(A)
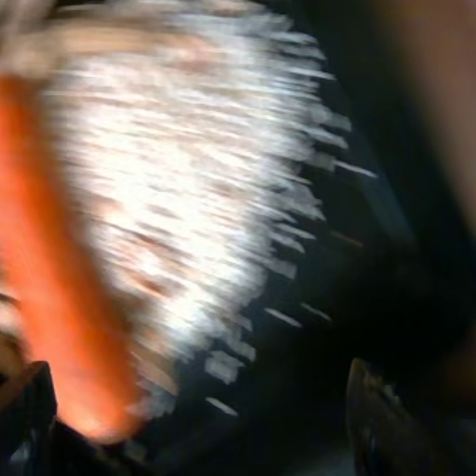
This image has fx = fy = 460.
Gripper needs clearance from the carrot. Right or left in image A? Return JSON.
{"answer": "right"}
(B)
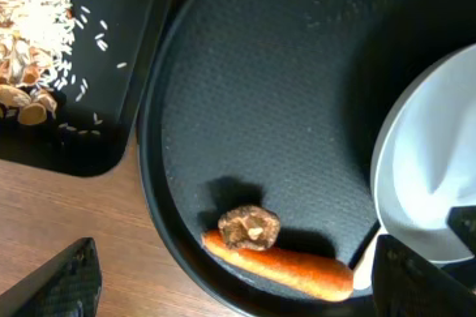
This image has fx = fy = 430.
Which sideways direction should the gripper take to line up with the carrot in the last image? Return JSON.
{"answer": "right"}
